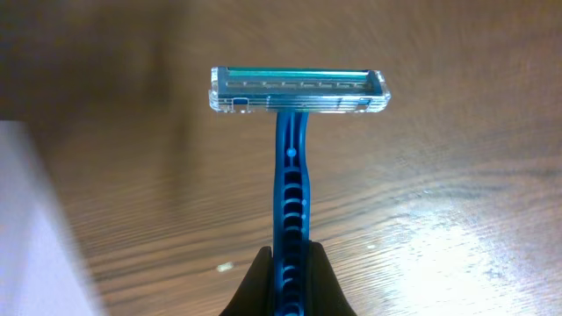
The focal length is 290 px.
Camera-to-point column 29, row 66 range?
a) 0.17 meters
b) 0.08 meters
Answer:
a) 0.17 meters
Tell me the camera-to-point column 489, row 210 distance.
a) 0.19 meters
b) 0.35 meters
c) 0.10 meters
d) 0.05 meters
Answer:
a) 0.19 meters
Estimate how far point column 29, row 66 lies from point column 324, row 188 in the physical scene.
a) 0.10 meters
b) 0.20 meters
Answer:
b) 0.20 meters
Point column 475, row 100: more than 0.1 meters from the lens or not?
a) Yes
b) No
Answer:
a) Yes
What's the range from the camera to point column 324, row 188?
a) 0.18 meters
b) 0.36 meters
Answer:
a) 0.18 meters
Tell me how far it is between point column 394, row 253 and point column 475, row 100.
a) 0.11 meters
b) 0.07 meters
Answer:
a) 0.11 meters
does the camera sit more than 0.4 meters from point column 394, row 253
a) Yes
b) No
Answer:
b) No
